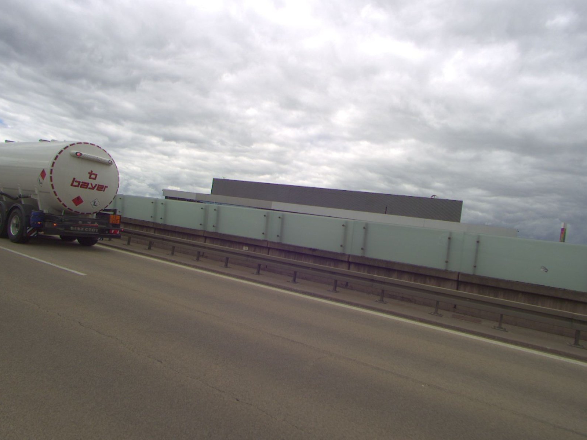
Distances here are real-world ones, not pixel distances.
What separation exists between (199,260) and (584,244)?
10776 millimetres

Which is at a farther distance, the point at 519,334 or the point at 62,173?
the point at 62,173

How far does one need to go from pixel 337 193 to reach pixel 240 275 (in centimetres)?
6990

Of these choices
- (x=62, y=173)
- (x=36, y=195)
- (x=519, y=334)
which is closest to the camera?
(x=519, y=334)

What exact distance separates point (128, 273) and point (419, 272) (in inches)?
293

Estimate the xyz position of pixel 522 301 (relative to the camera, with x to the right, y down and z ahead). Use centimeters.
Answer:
(542, 185, 855)

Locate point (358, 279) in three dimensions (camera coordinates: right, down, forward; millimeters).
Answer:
(1681, 1476, 9275)

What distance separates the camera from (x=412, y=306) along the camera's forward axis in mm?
9213

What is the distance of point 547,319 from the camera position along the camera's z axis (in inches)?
283

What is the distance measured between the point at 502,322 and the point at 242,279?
6437 millimetres

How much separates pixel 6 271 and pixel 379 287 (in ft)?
26.4

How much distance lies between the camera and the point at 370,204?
7624 centimetres

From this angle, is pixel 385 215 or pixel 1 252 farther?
pixel 385 215

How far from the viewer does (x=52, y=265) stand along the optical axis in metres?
8.34

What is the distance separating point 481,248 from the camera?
9.06 metres

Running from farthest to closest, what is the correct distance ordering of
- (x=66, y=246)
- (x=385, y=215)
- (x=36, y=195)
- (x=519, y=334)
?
(x=385, y=215) > (x=66, y=246) > (x=36, y=195) > (x=519, y=334)

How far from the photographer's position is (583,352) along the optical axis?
6.63 m

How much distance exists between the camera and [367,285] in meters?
9.12

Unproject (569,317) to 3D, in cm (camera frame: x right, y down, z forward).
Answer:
(538, 184, 706)

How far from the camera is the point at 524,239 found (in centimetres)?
861

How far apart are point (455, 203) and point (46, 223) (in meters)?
70.5

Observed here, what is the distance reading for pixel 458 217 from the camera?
227ft

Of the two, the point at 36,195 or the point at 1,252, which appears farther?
the point at 36,195
